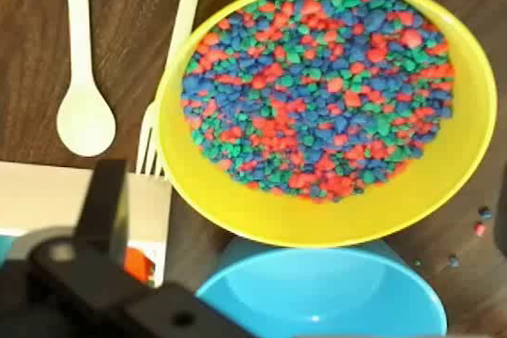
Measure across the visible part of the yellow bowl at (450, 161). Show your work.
True size ≈ 17.2 cm
Edge pixels: (158, 111), (497, 111)
Size in pixels = 497 − 158 = 339 px
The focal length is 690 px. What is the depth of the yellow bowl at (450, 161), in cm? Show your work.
Depth = focal length × true size ÷ size in pixels = 690 × 17.2 ÷ 339 = 35.0 cm
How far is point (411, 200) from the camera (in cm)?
39.6
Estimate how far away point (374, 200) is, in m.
0.411
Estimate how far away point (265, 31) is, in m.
0.358
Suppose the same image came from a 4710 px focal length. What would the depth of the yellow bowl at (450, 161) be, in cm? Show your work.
Depth = focal length × true size ÷ size in pixels = 4710 × 17.2 ÷ 339 = 239.0 cm
